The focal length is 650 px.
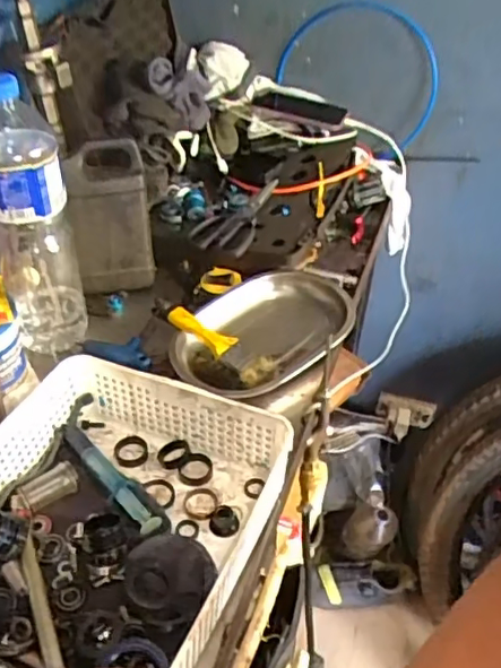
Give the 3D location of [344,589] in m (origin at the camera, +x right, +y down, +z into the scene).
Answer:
(0.197, 0.543, 1.363)

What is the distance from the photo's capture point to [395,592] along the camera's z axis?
1360 millimetres

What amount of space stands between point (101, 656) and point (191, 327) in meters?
0.38

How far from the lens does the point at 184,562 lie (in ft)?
1.74

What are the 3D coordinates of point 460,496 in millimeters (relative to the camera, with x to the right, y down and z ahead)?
(364, 287, 1154)

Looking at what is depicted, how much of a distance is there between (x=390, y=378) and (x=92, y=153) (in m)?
0.82

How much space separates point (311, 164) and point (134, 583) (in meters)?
0.67

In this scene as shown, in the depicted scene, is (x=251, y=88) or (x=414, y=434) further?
(x=414, y=434)

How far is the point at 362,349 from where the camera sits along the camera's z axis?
1242 mm

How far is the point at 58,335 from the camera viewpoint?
777 mm

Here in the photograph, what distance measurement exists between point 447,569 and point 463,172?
0.70m

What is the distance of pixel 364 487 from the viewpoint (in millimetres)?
1332

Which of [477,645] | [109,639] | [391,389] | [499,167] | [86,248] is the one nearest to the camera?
[477,645]

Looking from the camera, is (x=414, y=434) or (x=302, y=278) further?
(x=414, y=434)

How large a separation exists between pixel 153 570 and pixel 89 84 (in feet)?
2.02

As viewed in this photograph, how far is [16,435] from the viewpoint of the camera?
22.91 inches

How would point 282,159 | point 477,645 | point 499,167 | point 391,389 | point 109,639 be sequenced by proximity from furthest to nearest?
point 391,389 → point 499,167 → point 282,159 → point 109,639 → point 477,645

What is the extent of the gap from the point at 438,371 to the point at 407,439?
18.8 cm

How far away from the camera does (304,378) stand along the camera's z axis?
72.9 cm

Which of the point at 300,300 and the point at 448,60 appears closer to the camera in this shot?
the point at 300,300

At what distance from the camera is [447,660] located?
38.4cm

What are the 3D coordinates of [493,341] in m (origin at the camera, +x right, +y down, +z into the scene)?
(0.471, 0.019, 1.319)

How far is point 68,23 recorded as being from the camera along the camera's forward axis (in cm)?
79.0
